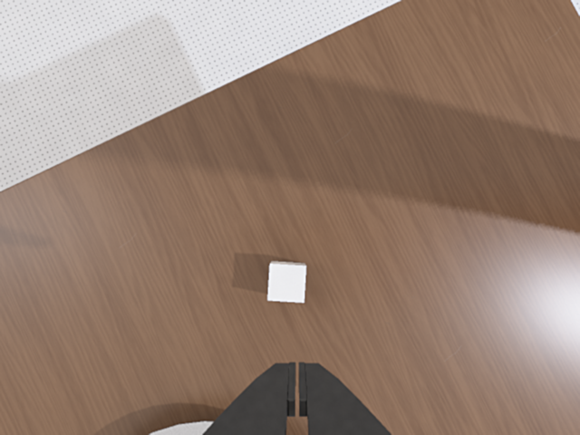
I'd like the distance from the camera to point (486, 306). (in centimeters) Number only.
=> 29.0
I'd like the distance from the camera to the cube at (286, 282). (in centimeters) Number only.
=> 26.5
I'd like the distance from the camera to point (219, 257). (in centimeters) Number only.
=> 29.2
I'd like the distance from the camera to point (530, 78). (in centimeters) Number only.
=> 30.0
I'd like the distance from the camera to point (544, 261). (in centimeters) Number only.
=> 29.2
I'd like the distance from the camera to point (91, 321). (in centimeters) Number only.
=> 28.9
